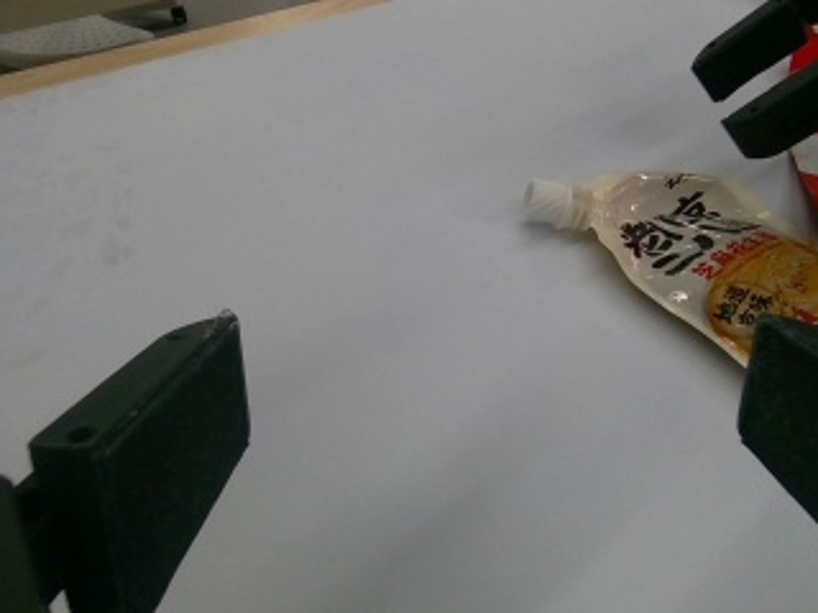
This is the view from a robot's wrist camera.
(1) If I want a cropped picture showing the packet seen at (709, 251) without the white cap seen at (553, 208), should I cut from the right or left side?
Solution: left
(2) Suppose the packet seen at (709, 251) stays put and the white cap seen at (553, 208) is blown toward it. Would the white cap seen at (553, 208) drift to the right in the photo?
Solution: yes
